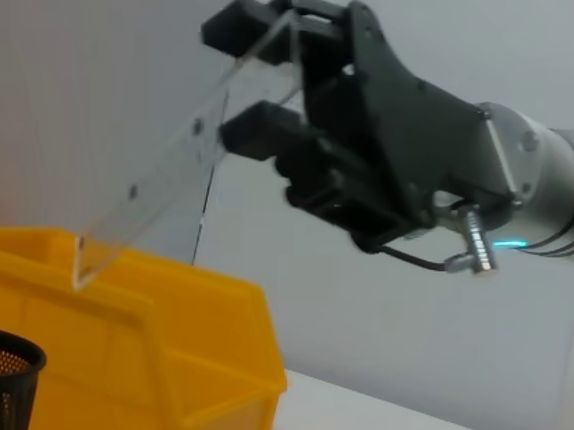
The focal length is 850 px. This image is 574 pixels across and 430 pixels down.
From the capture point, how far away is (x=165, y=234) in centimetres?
86.4

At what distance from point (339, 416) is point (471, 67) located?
36.4cm

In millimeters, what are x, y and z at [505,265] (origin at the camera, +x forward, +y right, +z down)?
(830, 211, 49)

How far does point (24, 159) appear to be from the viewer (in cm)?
63.5

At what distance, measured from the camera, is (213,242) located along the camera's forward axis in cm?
92.7

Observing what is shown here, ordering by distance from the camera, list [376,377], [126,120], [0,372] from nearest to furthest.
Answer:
[0,372], [126,120], [376,377]

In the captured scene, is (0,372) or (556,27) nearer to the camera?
(0,372)

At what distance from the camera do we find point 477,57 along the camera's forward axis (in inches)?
33.10

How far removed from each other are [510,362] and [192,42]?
1.435 ft

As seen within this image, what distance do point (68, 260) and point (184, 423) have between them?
226 millimetres

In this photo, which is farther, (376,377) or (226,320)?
(376,377)

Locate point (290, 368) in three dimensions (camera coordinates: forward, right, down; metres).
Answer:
(0.896, 0.004, 0.161)

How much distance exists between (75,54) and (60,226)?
0.460 ft

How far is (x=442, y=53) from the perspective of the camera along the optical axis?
0.85m

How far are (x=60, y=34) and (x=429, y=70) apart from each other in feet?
1.25

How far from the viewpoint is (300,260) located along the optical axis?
0.90 meters

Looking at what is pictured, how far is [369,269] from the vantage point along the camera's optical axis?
872 millimetres

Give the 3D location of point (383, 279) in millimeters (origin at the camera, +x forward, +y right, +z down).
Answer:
(867, 99, 65)

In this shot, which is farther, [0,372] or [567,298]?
[567,298]

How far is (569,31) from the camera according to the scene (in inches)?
32.07

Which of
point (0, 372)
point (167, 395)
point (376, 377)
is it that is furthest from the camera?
point (376, 377)

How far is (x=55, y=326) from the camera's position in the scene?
1.600 feet

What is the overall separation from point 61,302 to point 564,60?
1.807 ft
